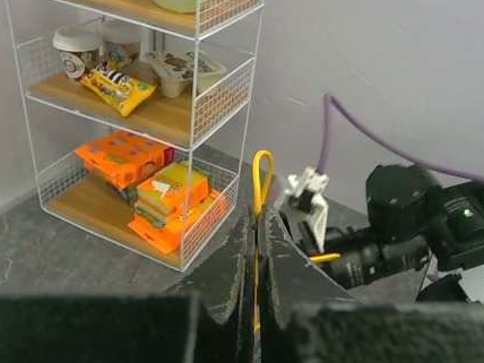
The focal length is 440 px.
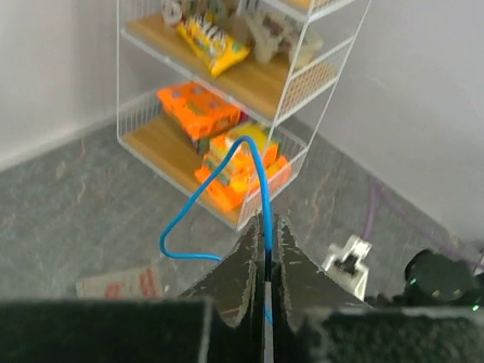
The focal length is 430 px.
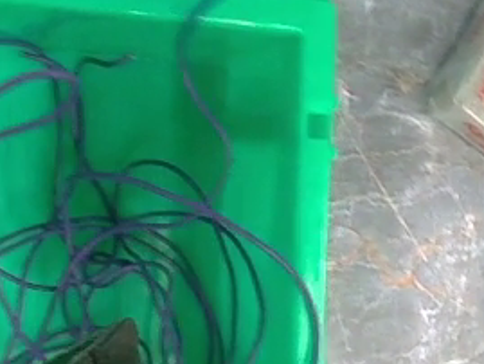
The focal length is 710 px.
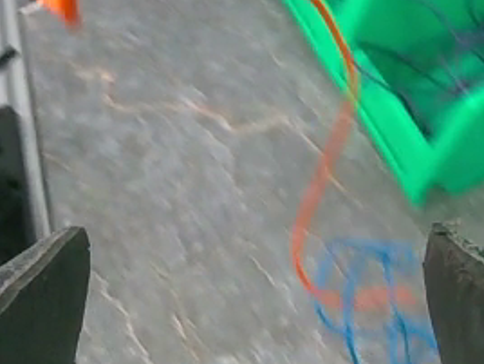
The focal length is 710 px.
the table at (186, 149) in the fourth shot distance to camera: 48 cm
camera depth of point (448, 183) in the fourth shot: 38 cm
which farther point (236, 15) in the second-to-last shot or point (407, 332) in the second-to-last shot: point (407, 332) in the second-to-last shot
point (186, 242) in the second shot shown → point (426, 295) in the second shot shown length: 41 cm
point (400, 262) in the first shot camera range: 44 cm
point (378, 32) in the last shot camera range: 42 cm
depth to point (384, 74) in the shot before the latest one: 29 cm
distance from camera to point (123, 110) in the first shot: 64 cm
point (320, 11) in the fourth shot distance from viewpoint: 44 cm
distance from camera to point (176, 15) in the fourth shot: 57 cm
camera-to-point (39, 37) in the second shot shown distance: 68 cm
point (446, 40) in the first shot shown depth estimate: 72 cm
